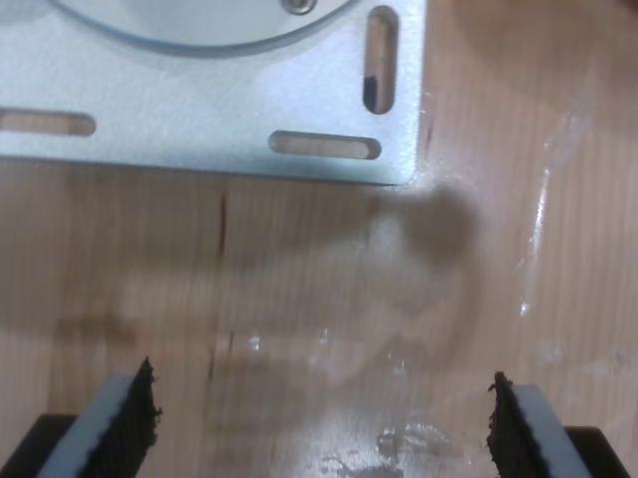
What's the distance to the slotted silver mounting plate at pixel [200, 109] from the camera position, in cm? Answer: I'd estimate 16.0 centimeters.
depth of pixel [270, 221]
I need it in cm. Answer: I'd estimate 17.0 centimeters.
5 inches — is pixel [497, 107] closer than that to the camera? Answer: no
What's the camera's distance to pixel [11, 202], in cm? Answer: The depth is 16.1 centimeters.
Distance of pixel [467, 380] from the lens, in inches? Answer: It's about 7.2 inches away.
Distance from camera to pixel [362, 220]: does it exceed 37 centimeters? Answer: no
